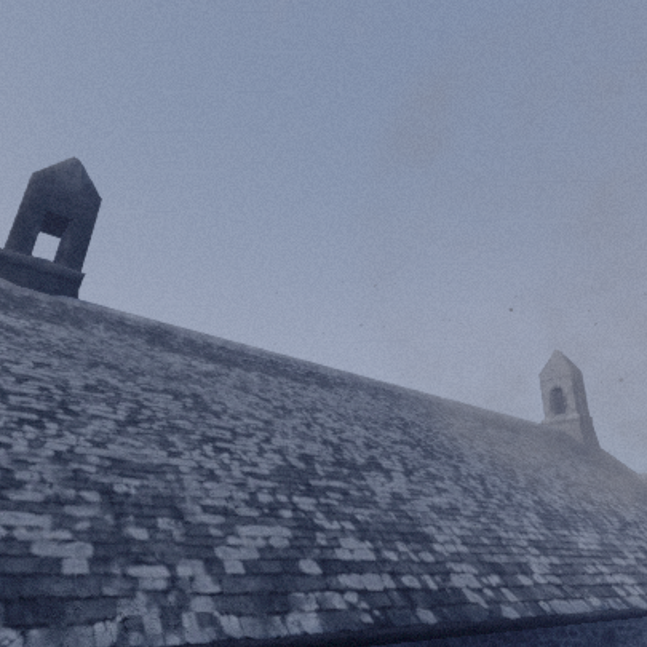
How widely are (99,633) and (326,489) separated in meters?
5.07

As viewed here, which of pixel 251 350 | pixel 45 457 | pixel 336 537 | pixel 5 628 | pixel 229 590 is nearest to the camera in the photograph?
pixel 5 628

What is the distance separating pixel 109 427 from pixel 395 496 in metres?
5.81

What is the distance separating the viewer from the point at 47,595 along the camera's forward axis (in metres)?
5.60

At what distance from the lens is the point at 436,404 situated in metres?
18.7

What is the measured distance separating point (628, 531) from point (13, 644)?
16.3 m

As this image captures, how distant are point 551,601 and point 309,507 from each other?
5.14 m

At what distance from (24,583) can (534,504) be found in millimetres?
12357

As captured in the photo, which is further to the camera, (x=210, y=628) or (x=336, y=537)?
(x=336, y=537)

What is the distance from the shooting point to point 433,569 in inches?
358

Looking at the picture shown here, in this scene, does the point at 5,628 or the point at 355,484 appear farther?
the point at 355,484

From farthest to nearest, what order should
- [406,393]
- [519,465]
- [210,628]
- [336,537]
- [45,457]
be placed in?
[406,393], [519,465], [336,537], [45,457], [210,628]

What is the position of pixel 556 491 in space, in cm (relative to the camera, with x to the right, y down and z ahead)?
(722, 518, 1567)

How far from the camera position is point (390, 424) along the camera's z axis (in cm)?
1481

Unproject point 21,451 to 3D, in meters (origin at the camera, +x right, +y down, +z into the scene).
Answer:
(-4.16, 1.78, 7.39)

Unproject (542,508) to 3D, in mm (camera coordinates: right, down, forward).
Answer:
(5985, 5047, 13871)

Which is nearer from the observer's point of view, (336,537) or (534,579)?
(336,537)

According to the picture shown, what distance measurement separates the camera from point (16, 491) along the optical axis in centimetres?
668

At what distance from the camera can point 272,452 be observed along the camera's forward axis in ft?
34.1

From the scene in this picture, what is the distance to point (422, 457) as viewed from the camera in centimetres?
1347

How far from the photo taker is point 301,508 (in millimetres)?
9015

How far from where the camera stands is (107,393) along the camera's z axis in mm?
9859

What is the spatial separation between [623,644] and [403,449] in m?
6.04
